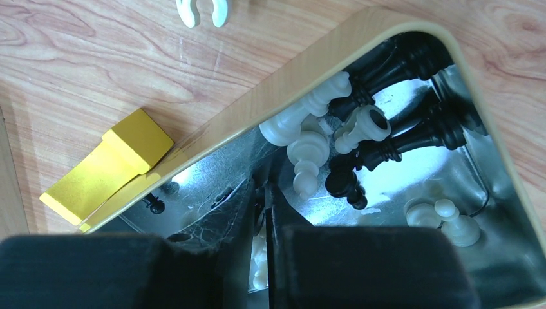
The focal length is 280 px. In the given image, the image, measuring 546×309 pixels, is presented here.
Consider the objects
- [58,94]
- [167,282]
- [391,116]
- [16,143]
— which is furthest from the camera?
[16,143]

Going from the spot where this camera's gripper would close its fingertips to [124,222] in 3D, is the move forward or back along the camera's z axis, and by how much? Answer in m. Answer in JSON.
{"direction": "forward", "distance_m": 0.037}

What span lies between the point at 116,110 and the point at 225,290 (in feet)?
0.392

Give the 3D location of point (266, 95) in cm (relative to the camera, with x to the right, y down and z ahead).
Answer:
(-0.1, -2.0, 9.6)

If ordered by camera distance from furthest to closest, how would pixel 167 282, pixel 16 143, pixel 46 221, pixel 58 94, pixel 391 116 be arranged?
1. pixel 46 221
2. pixel 16 143
3. pixel 58 94
4. pixel 391 116
5. pixel 167 282

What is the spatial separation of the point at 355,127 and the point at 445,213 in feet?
0.198

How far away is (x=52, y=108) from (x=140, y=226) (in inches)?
3.45

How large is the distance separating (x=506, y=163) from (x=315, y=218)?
9.8 centimetres

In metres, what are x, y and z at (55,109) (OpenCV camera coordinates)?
(-0.117, -0.024, 0.149)

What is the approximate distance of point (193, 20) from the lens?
94 mm

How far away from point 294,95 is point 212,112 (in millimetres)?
71

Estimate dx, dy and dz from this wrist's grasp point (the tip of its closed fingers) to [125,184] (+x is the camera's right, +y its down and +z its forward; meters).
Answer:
(-0.076, 0.000, 0.005)

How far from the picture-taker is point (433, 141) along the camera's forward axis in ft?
0.351

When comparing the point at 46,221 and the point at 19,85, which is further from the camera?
the point at 46,221

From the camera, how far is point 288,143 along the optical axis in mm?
119

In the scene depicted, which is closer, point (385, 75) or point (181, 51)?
point (385, 75)

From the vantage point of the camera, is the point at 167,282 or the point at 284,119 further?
the point at 284,119

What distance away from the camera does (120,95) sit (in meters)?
0.138

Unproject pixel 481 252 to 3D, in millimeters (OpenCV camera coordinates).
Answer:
(95, 45, 124)

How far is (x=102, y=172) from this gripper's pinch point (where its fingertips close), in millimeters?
86

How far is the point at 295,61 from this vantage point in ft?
0.357

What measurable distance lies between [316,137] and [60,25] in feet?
0.418

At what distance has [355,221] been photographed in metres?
0.153

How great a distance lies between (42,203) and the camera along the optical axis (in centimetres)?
19.1

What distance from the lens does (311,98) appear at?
0.328ft

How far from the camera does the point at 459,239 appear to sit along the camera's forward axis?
128 millimetres

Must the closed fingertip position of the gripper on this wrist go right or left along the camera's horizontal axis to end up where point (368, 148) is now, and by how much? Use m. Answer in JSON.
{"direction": "right", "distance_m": 0.049}
